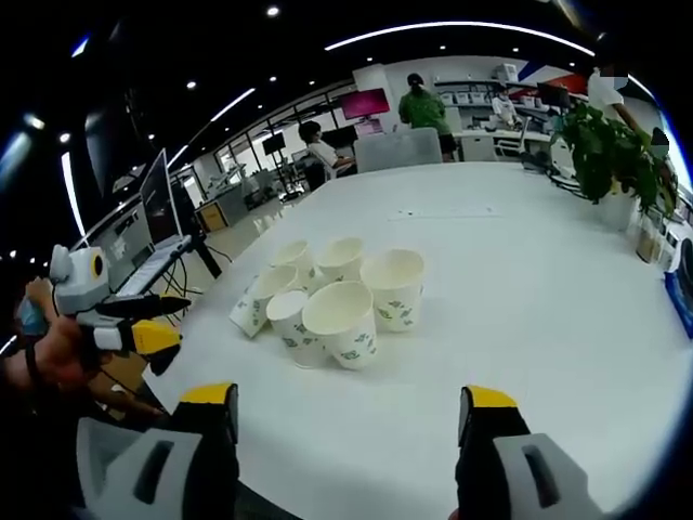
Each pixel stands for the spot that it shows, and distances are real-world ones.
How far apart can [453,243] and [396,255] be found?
0.625ft

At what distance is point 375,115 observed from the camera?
7.157 ft

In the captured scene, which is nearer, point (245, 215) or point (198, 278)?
point (198, 278)

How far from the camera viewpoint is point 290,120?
3.806 m

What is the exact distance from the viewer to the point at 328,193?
0.932 meters

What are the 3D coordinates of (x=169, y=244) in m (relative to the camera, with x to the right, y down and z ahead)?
(-0.486, -0.095, 0.473)

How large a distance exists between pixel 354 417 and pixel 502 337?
0.625ft

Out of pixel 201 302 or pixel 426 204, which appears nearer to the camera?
pixel 201 302

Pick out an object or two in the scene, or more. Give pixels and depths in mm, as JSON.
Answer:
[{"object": "laptop", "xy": [164, 206], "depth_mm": 415}]

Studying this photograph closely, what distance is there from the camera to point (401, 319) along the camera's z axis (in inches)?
9.89

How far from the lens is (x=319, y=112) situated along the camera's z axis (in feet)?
11.871

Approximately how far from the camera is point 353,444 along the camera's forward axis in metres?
0.177

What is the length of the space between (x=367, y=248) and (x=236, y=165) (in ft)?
15.548

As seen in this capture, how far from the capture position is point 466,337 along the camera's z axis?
236mm

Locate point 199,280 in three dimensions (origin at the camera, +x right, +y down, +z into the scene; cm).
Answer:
(-186.0, 1.3, 241.5)

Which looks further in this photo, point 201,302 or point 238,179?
point 238,179

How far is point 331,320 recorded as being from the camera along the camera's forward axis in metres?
0.222

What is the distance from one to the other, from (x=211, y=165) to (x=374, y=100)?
446.9 centimetres
